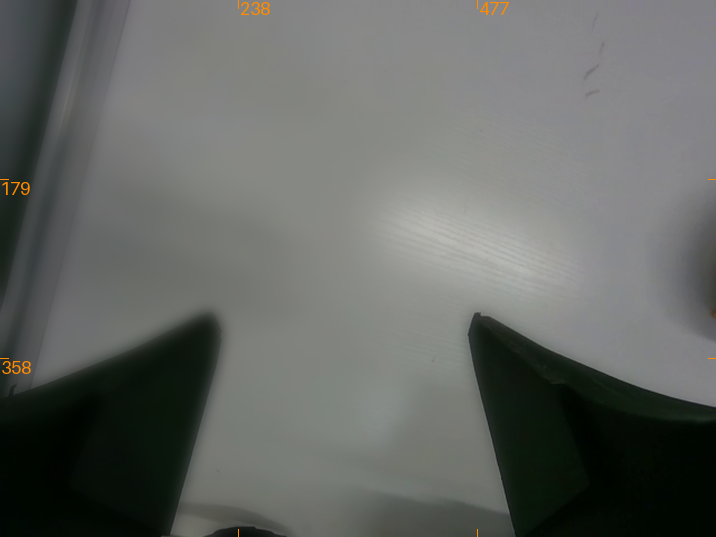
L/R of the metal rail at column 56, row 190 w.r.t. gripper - Left.
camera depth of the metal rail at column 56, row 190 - 12.5 inches.
